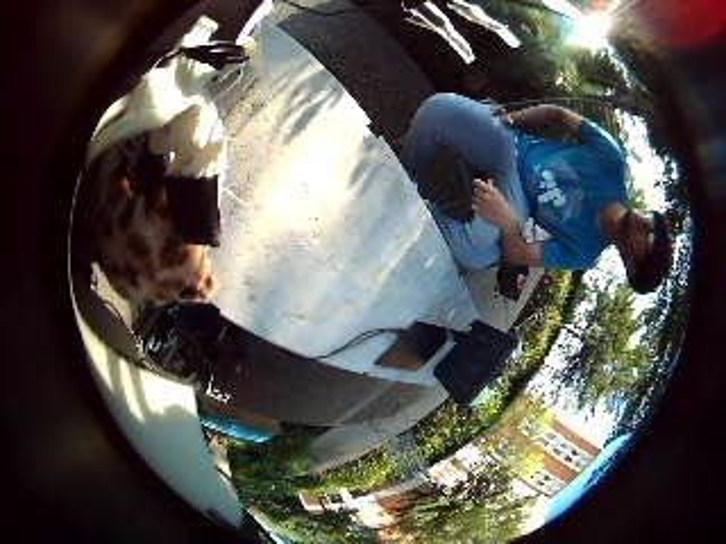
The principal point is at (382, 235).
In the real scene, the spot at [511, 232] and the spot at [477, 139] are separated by 31.1 centimetres, point to point.
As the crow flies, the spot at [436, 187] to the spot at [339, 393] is 198.6 centimetres.
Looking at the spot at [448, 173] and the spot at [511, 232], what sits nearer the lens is the spot at [511, 232].
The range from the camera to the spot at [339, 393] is 130.3 centimetres.
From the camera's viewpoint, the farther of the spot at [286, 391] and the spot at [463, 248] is the spot at [286, 391].
